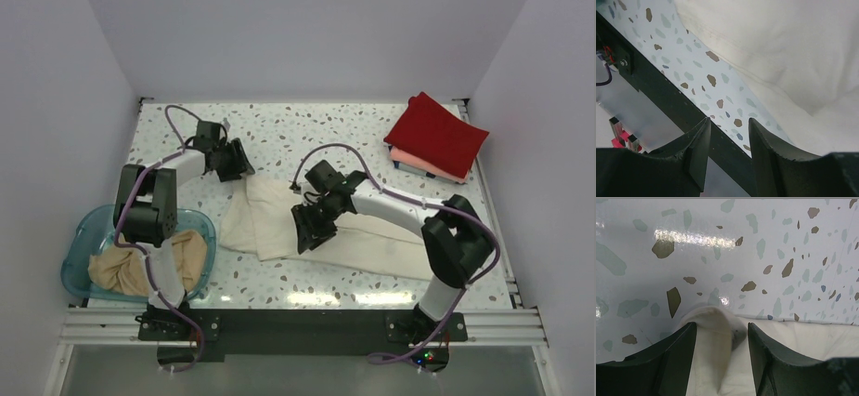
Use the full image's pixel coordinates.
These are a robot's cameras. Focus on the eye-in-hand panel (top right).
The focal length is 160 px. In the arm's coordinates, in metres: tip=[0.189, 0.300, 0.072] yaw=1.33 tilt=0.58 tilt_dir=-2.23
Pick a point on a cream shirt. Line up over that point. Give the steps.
Cream shirt: at (781, 45)
Spot straight below the gripper: (757, 87)
Offset right in the picture ≈ 0.020 m
Offset up in the picture ≈ 0.054 m
Picture right, in the arm's axes = (cos(yaw), sin(yaw)) = (cos(1.33), sin(1.33)) = (0.238, 0.971)
Picture up, in the arm's axes = (-sin(yaw), cos(yaw)) = (-0.971, 0.238)
Move = offset right × picture right + offset up × picture up = 0.020 × (0.238, 0.971) + 0.054 × (-0.971, 0.238) = (-0.048, 0.032) m
Goal = tip + move = (0.189, 0.300) + (-0.048, 0.032) = (0.141, 0.332) m
Length of the move = √((-0.048)² + 0.032²) = 0.058 m
Lined up to begin with (within 0.02 m)? 0.058 ≥ 0.02, so no
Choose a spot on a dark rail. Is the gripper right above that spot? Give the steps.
Dark rail: at (657, 98)
Spot straight below the gripper: (757, 87)
Offset right in the picture ≈ -0.225 m
Offset up in the picture ≈ -0.104 m
Picture right, in the arm's axes = (cos(yaw), sin(yaw)) = (cos(1.33), sin(1.33)) = (0.238, 0.971)
Picture up, in the arm's axes = (-sin(yaw), cos(yaw)) = (-0.971, 0.238)
Move = offset right × picture right + offset up × picture up = -0.225 × (0.238, 0.971) + (-0.104) × (-0.971, 0.238) = (0.047, -0.243) m
Goal = tip + move = (0.189, 0.300) + (0.047, -0.243) = (0.236, 0.057) m
Length of the move = √(0.047² + (-0.243)²) = 0.248 m
Lined up (within 0.02 m)? 0.248 ≥ 0.02, so no
